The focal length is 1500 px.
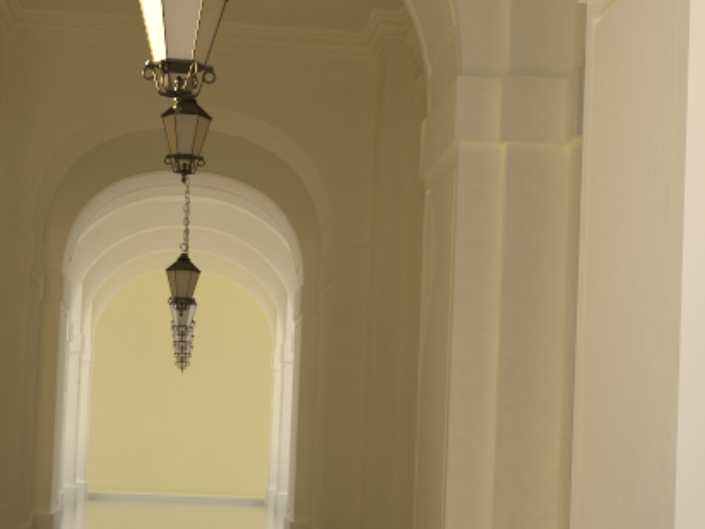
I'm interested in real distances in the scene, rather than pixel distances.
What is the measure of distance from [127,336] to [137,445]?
10.7ft

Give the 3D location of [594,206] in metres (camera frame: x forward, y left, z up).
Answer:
(6.42, -1.03, 0.24)

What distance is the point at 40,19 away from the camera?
18041 mm

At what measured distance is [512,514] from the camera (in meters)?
9.48

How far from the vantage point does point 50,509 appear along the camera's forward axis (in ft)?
71.9

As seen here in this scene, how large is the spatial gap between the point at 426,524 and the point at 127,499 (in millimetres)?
29566

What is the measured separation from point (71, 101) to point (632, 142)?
1307 cm

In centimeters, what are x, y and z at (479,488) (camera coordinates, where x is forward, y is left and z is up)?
(957, -82, -145)

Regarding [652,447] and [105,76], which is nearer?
[652,447]

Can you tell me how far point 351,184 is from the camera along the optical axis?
18.4 meters

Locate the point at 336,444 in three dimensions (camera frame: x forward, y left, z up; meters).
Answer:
(17.98, 0.20, -2.18)

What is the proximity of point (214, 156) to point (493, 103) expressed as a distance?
13.3 m

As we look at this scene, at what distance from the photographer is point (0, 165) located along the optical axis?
1794cm

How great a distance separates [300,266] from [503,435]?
14.1 m

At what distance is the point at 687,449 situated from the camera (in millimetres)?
5145

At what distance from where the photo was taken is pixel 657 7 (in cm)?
571

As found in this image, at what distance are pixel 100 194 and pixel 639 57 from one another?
17.5 metres

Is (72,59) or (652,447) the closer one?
(652,447)

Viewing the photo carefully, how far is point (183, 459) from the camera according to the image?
44029 mm

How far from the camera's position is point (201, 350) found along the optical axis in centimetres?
4448
